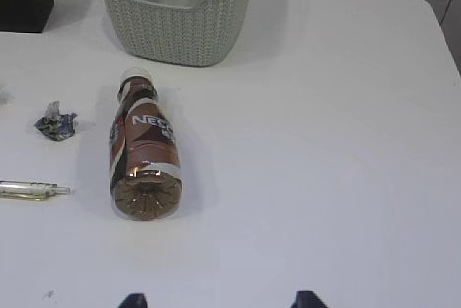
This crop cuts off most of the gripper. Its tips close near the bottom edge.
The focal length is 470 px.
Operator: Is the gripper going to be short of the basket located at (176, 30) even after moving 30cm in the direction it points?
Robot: yes
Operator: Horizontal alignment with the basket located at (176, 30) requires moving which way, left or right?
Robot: Going by the photo, left.
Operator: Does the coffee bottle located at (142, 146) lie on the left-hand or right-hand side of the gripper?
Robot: left
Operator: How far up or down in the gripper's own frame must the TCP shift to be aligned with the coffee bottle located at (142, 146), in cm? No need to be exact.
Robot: Move the gripper 4cm down.
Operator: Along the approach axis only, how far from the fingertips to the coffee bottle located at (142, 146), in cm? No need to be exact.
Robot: 26cm along the approach axis.
